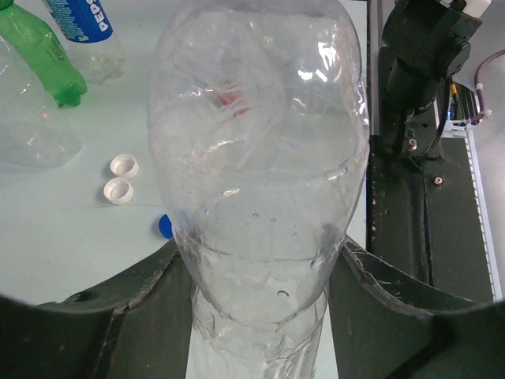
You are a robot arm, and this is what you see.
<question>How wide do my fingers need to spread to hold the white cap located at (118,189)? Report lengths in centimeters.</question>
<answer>3.1 cm</answer>
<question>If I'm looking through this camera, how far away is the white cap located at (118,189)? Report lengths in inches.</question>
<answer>16.1 in</answer>
